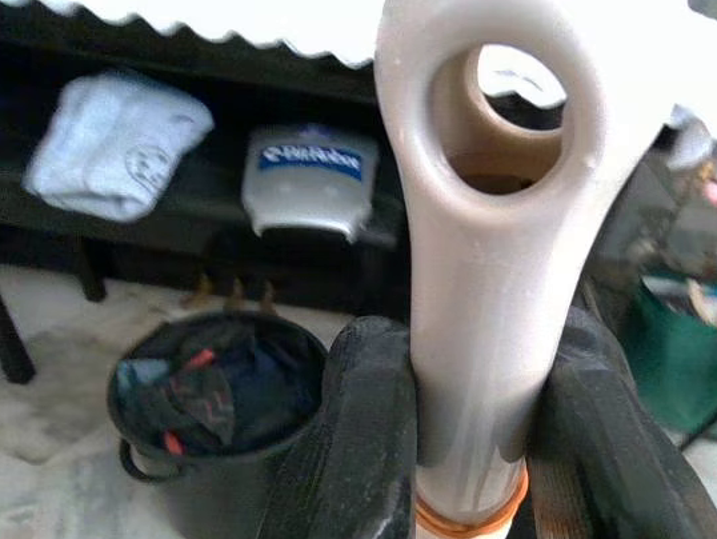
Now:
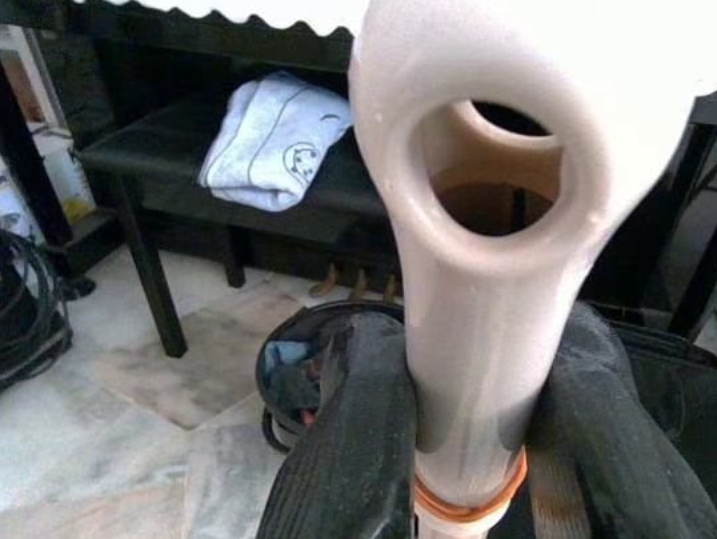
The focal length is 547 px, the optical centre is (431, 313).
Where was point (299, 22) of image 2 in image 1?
[134, 16]
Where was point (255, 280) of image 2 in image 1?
[119, 294]
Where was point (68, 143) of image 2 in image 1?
out of view
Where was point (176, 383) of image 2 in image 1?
[23, 413]
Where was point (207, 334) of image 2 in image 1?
[60, 355]
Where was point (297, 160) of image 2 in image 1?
[143, 165]
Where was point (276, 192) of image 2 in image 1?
[120, 200]
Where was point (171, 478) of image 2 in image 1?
[15, 521]
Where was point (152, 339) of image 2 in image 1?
out of view
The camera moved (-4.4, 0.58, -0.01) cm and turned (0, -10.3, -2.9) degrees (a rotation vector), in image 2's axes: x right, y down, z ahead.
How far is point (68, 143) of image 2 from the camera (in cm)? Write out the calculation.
Match in image 1: out of view, so can't triangulate
Estimated depth ≈ 124.5 cm
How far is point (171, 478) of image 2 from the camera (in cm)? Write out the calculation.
Match in image 1: (15, 521)
Lens distortion: small
Corrected for the turn = (15, 521) rotated by (0, 10.3, 2.9) degrees = (144, 482)
Shift in x = 144 - 171 = -27 px
Pixels from centre = 144 - 431 = -287 px
Depth = (focal length · move right - pixels from centre · move ahead) / shift = (547 · (-4.4) - (-287) · (-0.01)) / (-27) = (-2406.8 - 2.87) / (-27) = -2409.67 / (-27) = 89.2 cm
